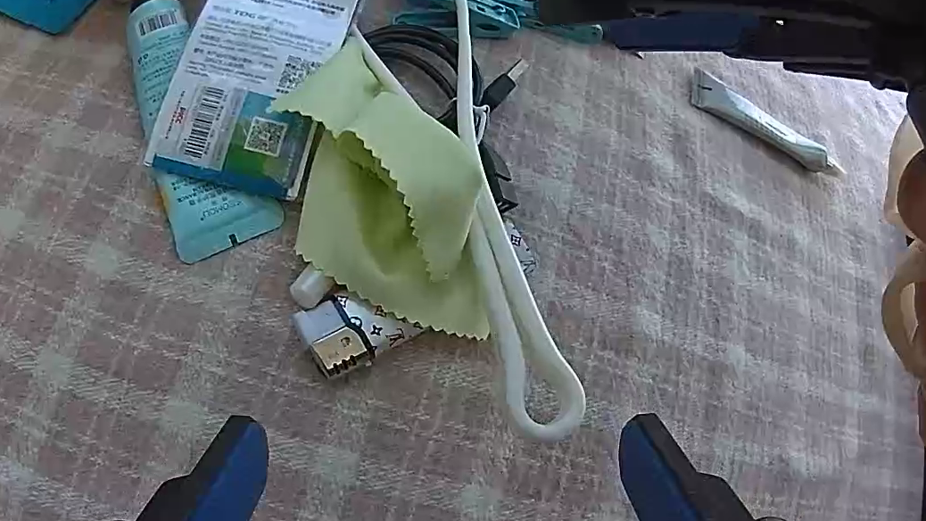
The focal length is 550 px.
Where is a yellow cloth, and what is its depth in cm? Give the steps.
Position in the image: (400, 233)
Endpoints: (328, 275), (456, 136)
Size in the image = √((456 - 328)² + (275 - 136)²) = 189 px
Real size ≈ 5.5 cm
Depth = focal length · real size / size in the image = 550 · 5.5 / 189 = 16.0 cm
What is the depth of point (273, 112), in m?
0.17
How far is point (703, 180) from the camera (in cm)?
23.5
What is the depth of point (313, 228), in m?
0.16
